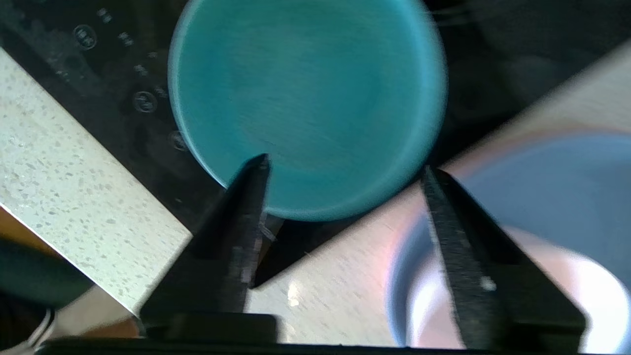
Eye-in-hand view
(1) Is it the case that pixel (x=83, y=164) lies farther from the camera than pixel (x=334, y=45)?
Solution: yep
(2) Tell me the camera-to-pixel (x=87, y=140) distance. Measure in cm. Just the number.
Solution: 20.0
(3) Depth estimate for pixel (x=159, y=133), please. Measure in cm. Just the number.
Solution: 19.4
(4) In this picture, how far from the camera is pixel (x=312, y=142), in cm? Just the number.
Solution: 18.7
